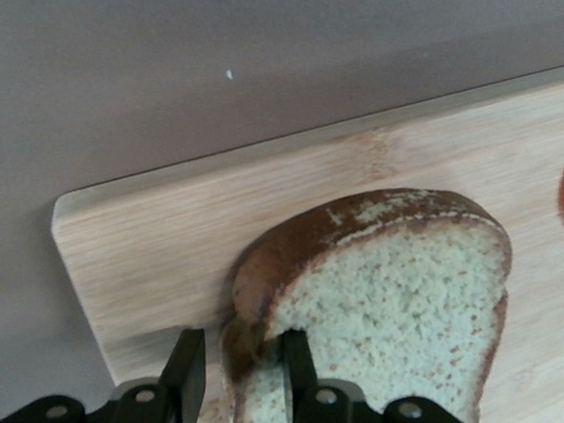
(1) Could you work out the distance between the surface at (4,319) and the wooden board located at (166,245)? Tell me briefly.
Solution: It's about 0.059 meters.
(2) Has the wooden board located at (166,245) got more than 0.2 meters of space between it and the camera? Answer yes or no.
Solution: No
(3) distance the surface at (517,280) and the surface at (0,394)
Tell me briefly.
Solution: Around 0.205 meters, point to point.
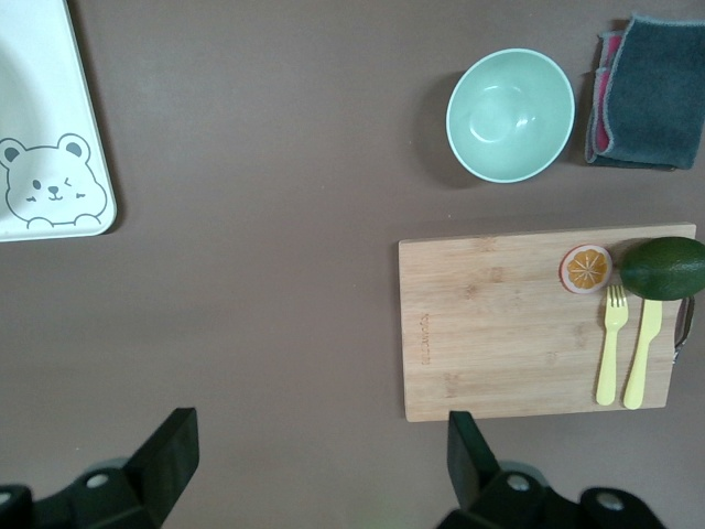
(4) Could you work out the distance between the green fruit located at (664,267) and the orange slice located at (584,269)? Tell me briefly.
Solution: It's about 0.076 meters.
(5) Has the surface at (436,115) got more than 0.9 meters of space between it and the camera? Answer yes or no.
Solution: No
(6) distance the surface at (140,177) and the surface at (436,115)
Tell me briefly.
Solution: Around 0.335 meters, point to point.
